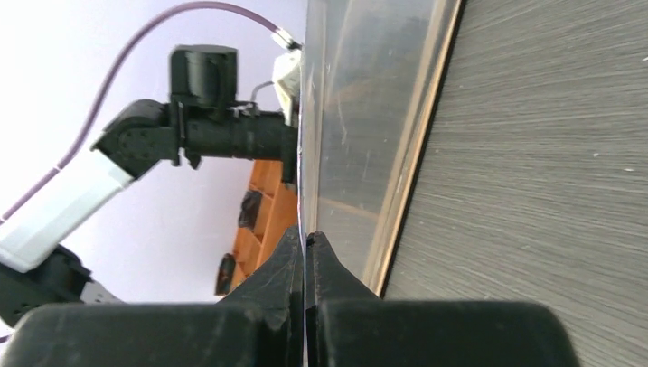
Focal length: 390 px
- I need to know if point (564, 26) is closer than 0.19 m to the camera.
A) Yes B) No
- B
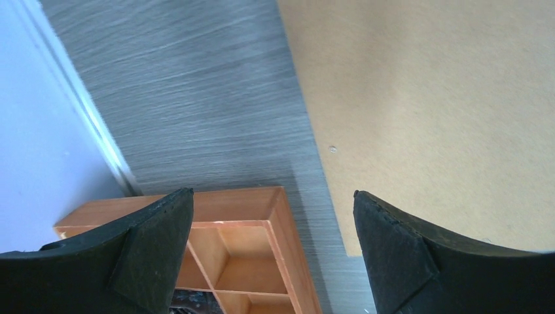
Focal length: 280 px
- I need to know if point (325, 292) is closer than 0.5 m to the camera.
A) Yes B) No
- A
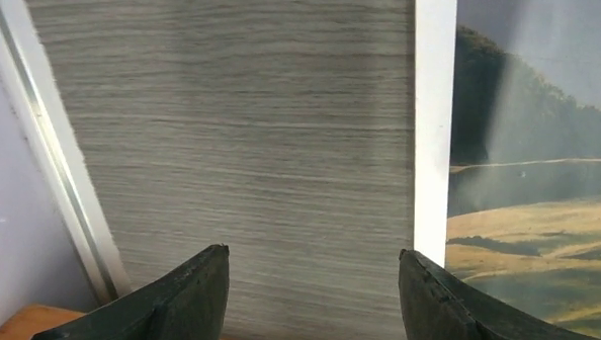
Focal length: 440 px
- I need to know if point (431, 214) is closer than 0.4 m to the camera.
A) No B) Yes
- B
